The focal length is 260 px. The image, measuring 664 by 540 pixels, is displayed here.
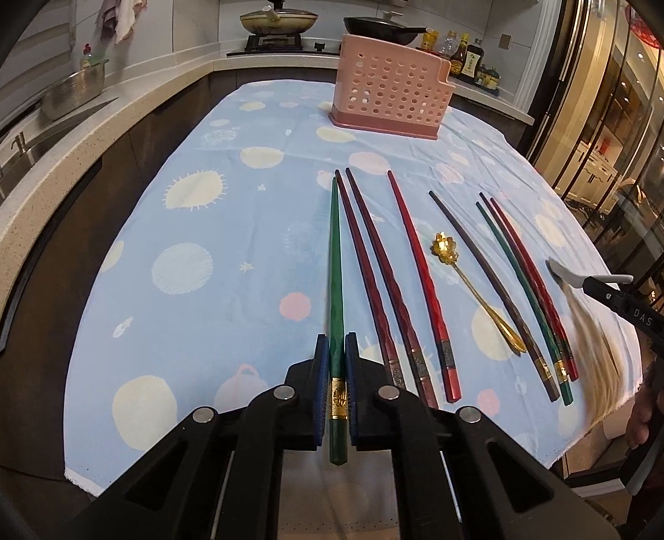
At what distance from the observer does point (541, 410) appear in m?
0.126

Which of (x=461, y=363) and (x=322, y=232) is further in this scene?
(x=322, y=232)

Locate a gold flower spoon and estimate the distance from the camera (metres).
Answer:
(473,290), 0.189 metres

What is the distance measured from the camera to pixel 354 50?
262 mm

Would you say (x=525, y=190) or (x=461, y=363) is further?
(x=525, y=190)

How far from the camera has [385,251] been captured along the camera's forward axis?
7.82 inches

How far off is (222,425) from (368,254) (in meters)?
0.157

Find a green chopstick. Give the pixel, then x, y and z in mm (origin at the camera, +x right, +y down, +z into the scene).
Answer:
(335, 269), at (2, -1, 177)

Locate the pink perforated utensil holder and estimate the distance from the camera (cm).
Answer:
(389, 94), 31.6 cm

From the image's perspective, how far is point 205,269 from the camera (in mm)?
170

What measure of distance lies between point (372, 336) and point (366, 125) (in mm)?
329

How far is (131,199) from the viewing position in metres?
0.361

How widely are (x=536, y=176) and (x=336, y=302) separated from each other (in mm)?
549

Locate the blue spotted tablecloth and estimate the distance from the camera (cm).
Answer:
(198, 251), 17.9 cm

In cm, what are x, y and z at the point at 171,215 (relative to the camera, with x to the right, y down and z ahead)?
(-14.1, -4.8, 19.9)

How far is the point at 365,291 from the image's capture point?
17.5 centimetres

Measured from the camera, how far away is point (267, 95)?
429 mm

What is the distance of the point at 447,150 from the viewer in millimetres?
365

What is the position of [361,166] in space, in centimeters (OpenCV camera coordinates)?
(3.2, -11.6, 27.9)

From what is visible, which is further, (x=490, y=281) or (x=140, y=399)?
(x=490, y=281)

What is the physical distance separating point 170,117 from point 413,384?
65.8 centimetres
